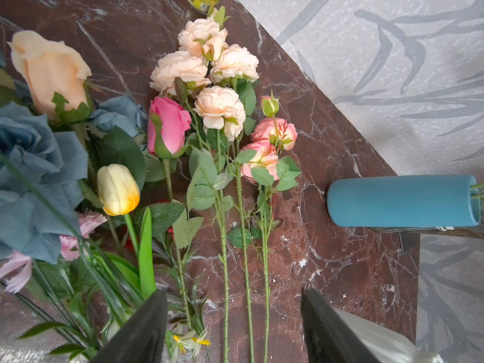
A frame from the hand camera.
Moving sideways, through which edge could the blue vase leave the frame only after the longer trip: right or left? Left.
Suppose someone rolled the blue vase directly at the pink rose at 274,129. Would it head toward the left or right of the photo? Left.
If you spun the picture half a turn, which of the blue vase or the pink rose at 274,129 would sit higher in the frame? The blue vase.
